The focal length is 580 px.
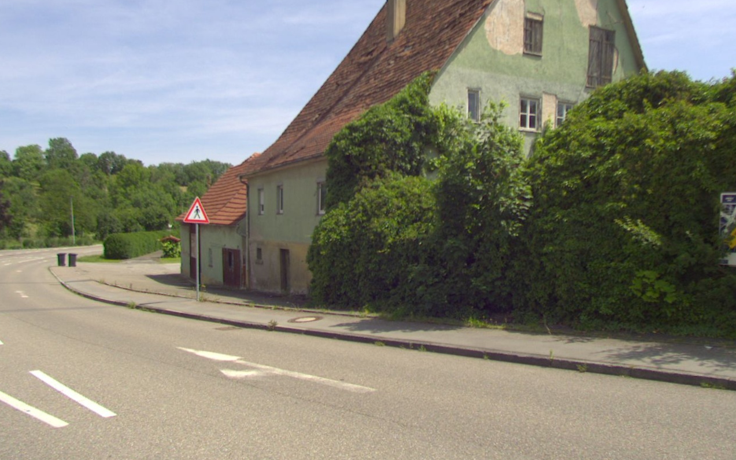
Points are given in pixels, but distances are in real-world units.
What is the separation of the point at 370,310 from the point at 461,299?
2.17m

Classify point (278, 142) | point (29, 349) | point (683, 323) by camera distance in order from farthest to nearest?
point (278, 142)
point (29, 349)
point (683, 323)

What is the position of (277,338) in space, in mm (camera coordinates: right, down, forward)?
(-1727, 2016, 10907)

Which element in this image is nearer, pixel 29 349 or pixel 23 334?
pixel 29 349

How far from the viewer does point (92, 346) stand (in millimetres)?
9912

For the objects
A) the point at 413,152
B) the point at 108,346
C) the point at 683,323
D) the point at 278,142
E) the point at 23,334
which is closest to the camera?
the point at 683,323

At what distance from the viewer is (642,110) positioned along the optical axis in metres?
10.6

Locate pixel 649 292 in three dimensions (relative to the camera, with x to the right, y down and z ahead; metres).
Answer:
(4.33, 0.94, 8.97)

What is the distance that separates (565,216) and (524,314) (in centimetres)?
182

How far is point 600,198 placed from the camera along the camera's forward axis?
965 centimetres

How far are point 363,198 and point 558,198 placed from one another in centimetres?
534

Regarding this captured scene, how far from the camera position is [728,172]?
8669mm

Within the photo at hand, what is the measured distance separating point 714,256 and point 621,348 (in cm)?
194

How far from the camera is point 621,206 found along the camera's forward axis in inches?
357

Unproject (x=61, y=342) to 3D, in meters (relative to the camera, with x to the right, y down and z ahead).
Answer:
(-5.62, 2.01, 10.37)

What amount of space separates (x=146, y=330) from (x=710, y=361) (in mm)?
10454

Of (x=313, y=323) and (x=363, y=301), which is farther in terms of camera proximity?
(x=363, y=301)

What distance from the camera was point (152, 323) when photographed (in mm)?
13708

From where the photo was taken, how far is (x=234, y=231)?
87.8 ft

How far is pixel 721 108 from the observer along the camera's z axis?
900 cm

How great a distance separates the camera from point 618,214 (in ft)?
30.2

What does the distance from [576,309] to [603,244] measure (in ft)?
3.74

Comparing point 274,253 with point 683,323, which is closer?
point 683,323
